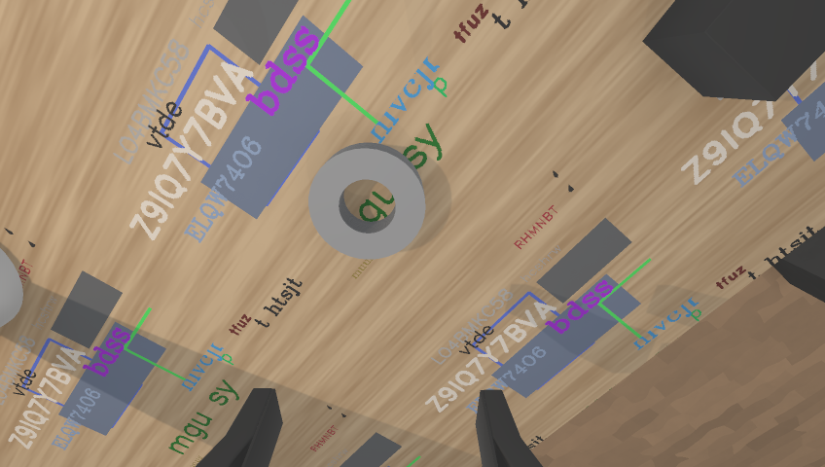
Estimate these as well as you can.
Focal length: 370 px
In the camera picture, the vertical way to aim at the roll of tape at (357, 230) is up.
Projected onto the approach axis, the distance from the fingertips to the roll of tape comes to 11 cm.
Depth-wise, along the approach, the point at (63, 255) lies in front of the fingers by 12 cm.
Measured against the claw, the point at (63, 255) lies left.
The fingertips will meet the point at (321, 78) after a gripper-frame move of 4 cm to the left, 9 cm up and 13 cm forward.
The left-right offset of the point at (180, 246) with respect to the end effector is 14 cm to the left.
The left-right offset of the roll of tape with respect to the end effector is 2 cm to the left.
